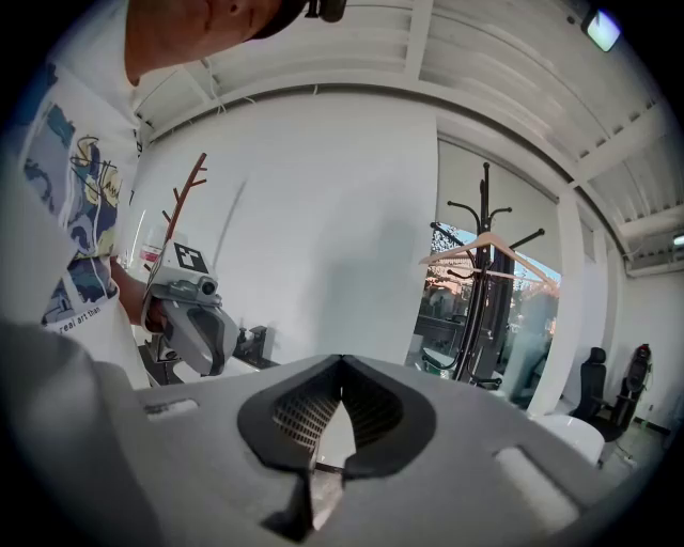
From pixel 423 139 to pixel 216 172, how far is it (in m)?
1.477

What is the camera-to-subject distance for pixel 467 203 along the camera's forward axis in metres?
0.890

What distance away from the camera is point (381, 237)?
2.458ft

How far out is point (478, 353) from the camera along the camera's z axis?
3.177ft

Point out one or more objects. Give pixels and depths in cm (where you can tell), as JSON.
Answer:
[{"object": "pale wooden clothes hanger", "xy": [487, 239]}, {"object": "black coat rack", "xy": [478, 310], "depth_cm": 42.1}]

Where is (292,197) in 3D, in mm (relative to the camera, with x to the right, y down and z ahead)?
(-277, -424, 818)

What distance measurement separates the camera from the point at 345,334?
726 mm

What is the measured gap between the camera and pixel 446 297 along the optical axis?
0.996 meters

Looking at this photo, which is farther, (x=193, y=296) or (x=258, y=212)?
(x=258, y=212)

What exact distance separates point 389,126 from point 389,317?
1171 mm

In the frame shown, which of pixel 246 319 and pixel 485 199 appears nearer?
pixel 485 199

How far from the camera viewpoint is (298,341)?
745mm

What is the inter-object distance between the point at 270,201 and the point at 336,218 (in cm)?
40.3

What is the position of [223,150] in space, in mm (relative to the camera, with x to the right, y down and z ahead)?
(-965, -1008, 942)

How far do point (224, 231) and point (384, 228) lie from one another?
929 mm

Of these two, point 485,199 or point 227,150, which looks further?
point 227,150

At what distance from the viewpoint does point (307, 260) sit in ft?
2.541

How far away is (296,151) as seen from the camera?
85.4cm
